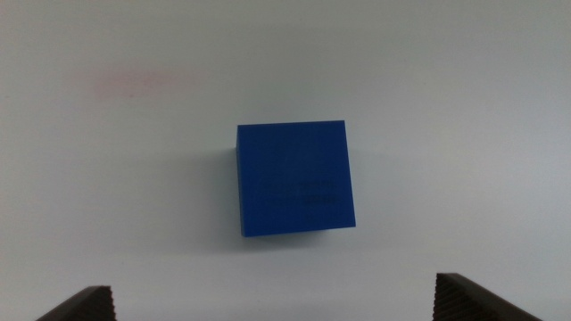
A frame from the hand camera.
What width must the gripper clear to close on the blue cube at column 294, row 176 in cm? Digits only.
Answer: 5.1
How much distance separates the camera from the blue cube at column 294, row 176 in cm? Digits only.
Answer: 18.7
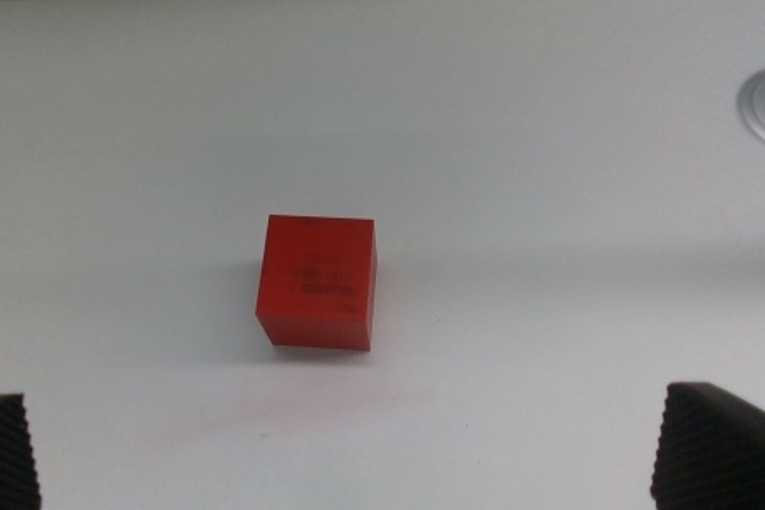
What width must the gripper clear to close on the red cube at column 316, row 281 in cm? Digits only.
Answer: 5.2
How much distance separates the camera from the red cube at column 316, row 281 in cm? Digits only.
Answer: 34.8
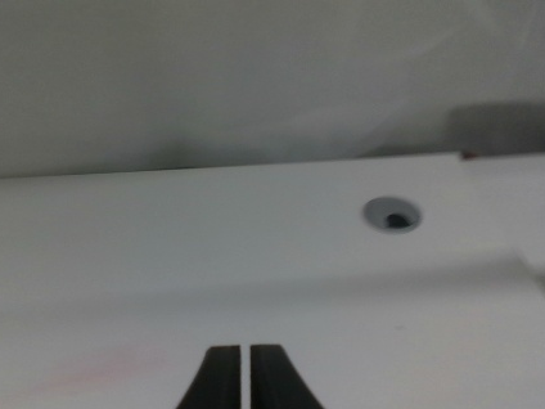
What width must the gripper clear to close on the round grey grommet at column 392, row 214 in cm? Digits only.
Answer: 5.6
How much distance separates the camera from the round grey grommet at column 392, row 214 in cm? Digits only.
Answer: 57.2
